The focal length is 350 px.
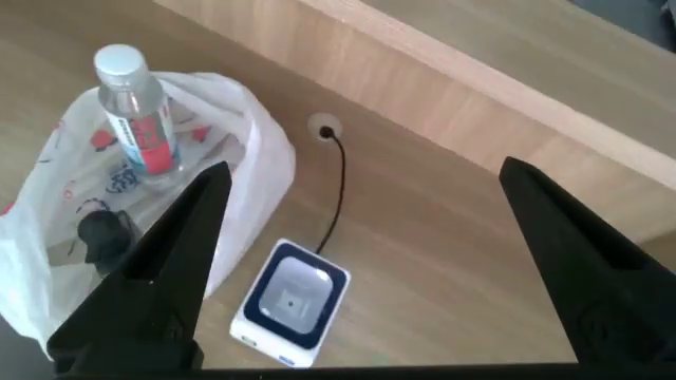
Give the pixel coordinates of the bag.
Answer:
[254,158]

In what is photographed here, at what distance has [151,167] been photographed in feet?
1.305

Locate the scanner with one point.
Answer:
[290,306]

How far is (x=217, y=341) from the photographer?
39.3 centimetres

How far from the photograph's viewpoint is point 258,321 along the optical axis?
1.170 feet

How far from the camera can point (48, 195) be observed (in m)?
0.332
